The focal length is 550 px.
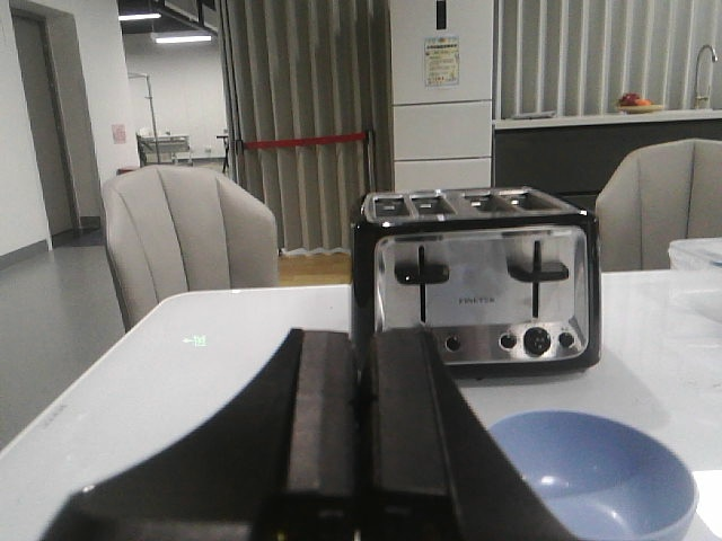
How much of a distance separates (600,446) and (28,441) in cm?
49.7

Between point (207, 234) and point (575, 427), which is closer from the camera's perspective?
point (575, 427)

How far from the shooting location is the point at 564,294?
56.5 centimetres

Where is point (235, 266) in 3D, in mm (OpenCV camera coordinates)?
(-386, 64, 1687)

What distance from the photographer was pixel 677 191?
5.477 ft

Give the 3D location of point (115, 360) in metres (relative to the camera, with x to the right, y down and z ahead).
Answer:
(-0.305, 0.142, 0.689)

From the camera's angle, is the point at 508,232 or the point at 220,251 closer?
the point at 508,232

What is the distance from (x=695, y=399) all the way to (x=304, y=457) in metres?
0.577

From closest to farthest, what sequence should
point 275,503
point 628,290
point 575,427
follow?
point 275,503 < point 575,427 < point 628,290

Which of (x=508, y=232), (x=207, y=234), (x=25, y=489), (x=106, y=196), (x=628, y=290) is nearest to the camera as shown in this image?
(x=25, y=489)

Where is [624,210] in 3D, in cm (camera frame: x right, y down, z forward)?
(78.8, -10.6, 167.3)

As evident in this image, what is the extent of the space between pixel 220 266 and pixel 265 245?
0.484ft

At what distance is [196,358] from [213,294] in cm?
25.6

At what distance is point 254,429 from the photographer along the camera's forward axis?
0.262 feet

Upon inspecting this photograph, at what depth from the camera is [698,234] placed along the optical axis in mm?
1645

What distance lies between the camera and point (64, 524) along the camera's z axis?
5.8 cm

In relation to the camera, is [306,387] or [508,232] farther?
[508,232]

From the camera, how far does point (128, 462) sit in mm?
477

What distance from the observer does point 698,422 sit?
0.498 m

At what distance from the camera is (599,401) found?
542 millimetres

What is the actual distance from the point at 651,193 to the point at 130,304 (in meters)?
1.516

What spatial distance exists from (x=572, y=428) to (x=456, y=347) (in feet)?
0.551

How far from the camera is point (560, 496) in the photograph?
1.328 ft
